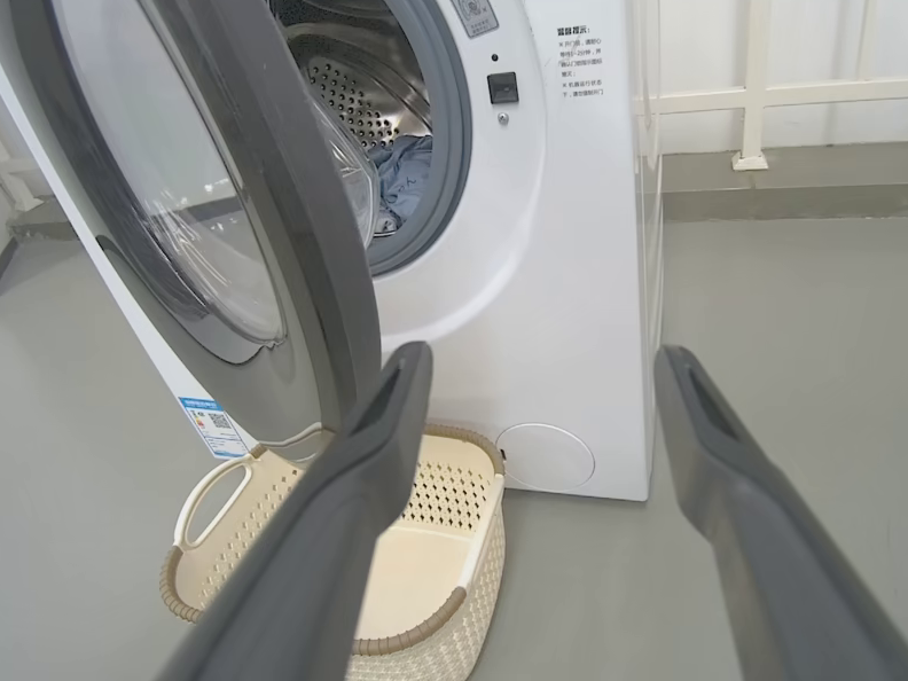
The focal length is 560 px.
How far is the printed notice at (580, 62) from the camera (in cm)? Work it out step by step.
Physical size ~ 4.4 cm
Edge pixels: (579, 25), (581, 96)
Apparent size = sqrt((581 - 579)**2 + (96 - 25)**2) = 71 px
Depth = focal length * physical size / apparent size = 560 * 4.4 / 71 = 34.7 cm
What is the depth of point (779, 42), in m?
1.034
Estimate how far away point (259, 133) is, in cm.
20.8
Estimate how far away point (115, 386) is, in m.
0.927
